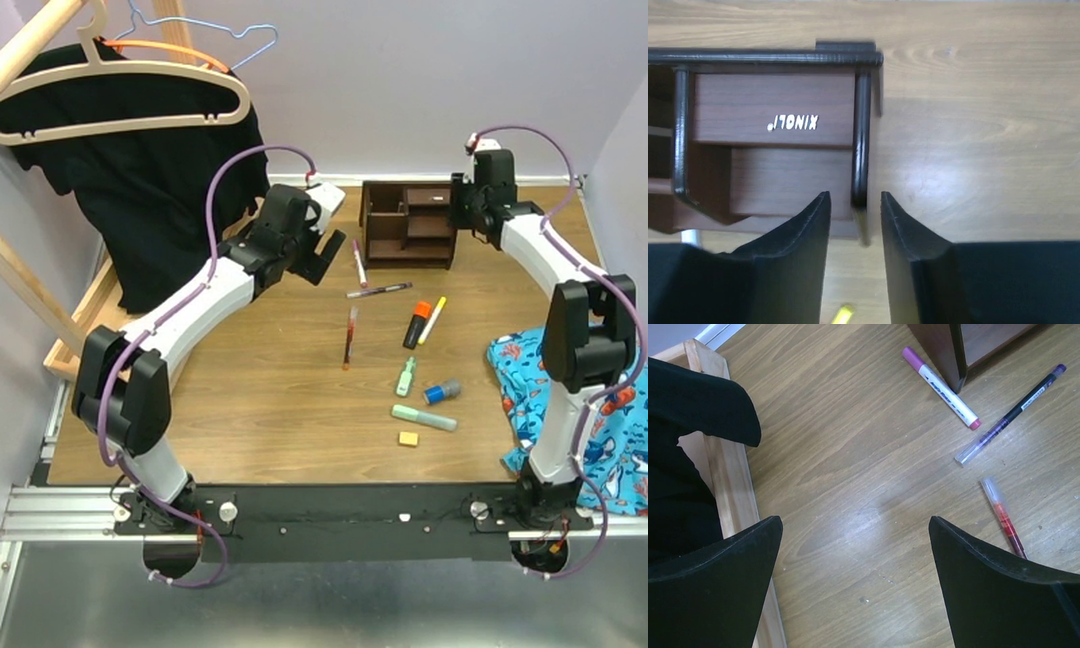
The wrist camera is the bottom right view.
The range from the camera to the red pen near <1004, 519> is 28 cm.
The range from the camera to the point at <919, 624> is 30 cm.
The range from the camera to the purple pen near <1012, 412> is 28 cm.
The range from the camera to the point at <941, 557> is 13 cm.
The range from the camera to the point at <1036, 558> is 28 cm.
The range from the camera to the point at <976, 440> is 29 cm.
